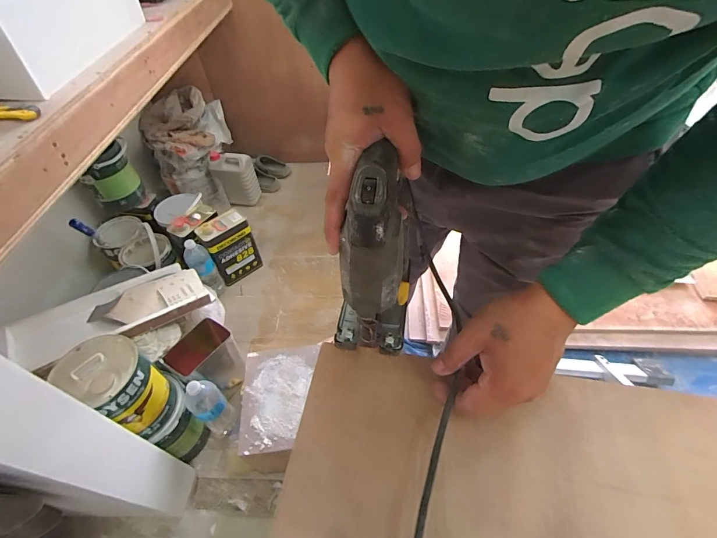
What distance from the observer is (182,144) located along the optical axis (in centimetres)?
150.8

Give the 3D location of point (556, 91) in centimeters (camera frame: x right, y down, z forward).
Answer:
(13.2, -11.8, 23.7)

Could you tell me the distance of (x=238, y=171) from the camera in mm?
1564

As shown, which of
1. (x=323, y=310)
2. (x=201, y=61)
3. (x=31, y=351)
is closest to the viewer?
(x=31, y=351)

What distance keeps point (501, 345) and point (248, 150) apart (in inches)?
68.28

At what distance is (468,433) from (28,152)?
29.59 inches

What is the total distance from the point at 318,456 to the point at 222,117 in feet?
5.751

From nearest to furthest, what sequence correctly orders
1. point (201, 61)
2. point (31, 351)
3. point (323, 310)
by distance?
point (31, 351) < point (323, 310) < point (201, 61)

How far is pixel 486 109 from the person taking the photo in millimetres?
258

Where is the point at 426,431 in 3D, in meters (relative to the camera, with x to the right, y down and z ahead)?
(0.065, 0.156, 0.342)

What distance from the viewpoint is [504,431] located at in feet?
1.113

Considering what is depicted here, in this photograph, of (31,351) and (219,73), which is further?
(219,73)

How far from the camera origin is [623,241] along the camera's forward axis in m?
0.270

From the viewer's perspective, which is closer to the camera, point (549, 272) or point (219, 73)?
point (549, 272)

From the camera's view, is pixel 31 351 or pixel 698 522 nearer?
pixel 698 522

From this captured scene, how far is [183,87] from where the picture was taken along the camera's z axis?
5.379 ft

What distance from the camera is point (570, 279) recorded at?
0.968ft

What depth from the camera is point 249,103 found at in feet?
5.558

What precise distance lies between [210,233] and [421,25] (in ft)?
3.799

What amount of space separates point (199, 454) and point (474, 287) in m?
0.880

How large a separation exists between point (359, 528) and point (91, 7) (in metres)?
1.068

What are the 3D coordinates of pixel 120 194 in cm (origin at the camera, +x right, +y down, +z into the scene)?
(-87.1, -27.1, 130.4)

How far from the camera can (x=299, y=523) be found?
291mm
